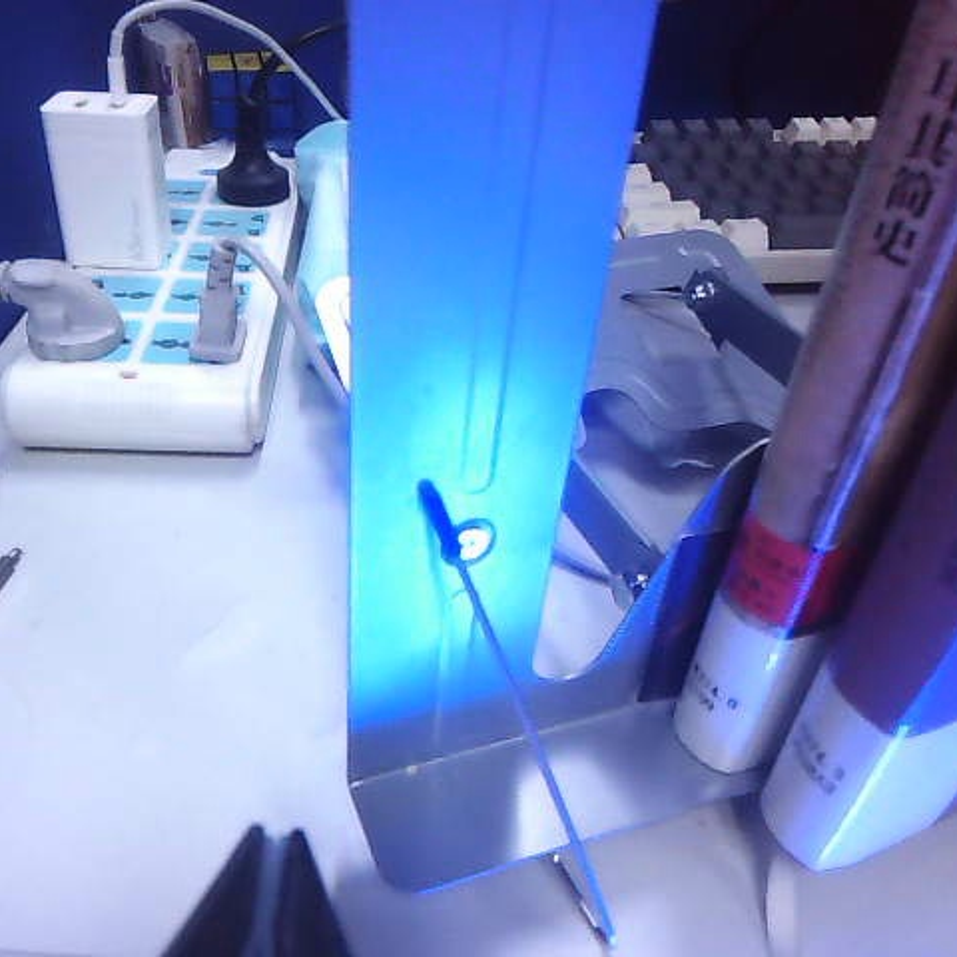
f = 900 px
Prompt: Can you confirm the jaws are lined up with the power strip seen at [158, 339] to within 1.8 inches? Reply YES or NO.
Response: NO

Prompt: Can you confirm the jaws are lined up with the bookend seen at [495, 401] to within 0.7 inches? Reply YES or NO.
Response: NO

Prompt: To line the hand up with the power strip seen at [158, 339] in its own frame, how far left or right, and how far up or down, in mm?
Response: left by 73 millimetres; down by 43 millimetres

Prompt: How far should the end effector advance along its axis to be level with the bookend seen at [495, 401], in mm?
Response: 80 millimetres

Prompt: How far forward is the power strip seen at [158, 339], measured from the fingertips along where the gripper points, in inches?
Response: 10.6 inches

